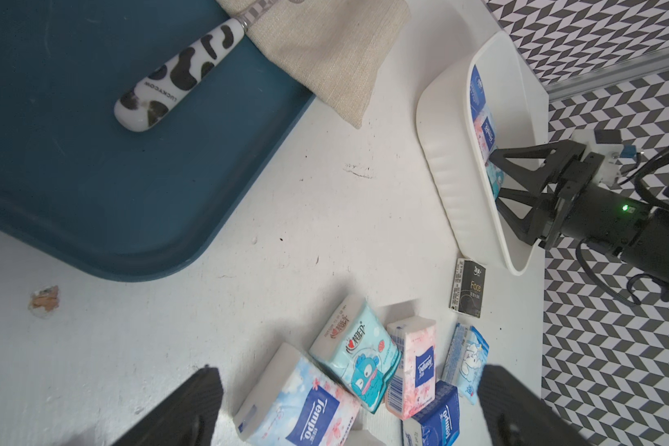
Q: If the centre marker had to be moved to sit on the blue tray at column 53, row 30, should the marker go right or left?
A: left
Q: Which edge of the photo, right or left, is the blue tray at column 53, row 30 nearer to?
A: left
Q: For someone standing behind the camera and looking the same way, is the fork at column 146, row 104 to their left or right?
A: left
